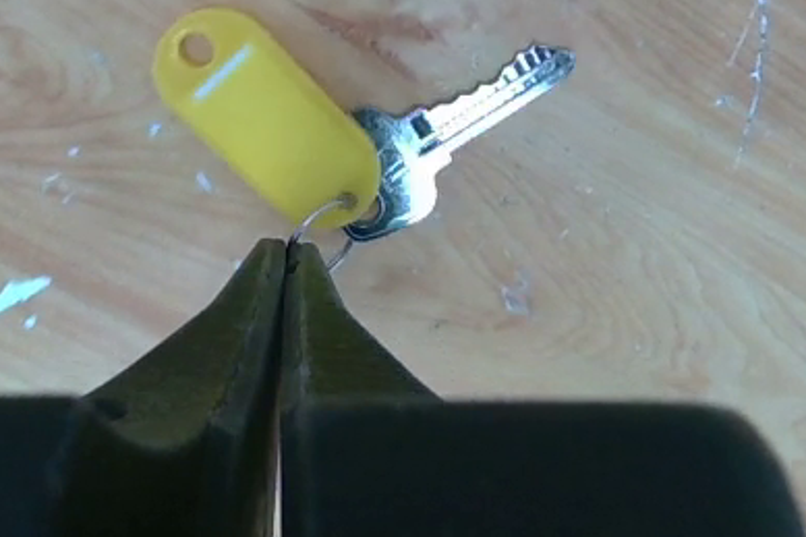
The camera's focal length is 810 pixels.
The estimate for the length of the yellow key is 2.0 inches.
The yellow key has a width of 0.8 inches.
